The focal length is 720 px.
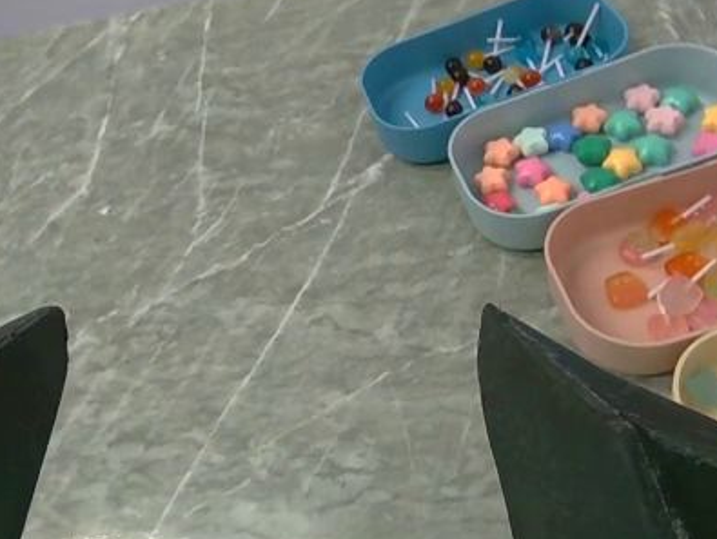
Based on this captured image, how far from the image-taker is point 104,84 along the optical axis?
0.70 meters

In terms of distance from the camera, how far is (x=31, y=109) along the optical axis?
704 mm

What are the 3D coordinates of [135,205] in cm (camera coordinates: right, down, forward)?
(-18.8, -5.3, 58.7)

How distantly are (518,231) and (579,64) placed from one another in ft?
0.56

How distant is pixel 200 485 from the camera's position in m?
0.43

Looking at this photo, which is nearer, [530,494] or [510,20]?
[530,494]

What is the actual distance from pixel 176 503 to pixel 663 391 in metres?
0.29

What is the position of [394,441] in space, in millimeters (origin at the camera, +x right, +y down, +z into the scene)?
(20, 100, 425)

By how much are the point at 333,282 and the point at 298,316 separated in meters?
0.03

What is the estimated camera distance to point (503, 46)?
0.57 m

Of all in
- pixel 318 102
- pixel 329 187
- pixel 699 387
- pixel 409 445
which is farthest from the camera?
pixel 318 102

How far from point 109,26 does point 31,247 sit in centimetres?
30.4

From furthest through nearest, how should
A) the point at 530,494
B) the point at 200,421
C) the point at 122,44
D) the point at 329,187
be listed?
the point at 122,44, the point at 329,187, the point at 200,421, the point at 530,494

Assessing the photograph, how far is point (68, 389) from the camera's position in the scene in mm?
497

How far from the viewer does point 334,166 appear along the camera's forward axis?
55.9cm

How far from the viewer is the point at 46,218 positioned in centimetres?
60.4

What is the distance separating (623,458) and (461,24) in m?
0.52

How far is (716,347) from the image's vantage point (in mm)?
381

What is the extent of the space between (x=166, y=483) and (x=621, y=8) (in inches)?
19.61

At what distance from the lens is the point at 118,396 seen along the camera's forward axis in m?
0.48

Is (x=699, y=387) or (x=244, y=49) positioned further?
(x=244, y=49)

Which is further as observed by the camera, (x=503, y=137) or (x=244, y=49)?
(x=244, y=49)

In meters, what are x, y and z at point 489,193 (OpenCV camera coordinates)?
(0.087, -0.052, 0.490)
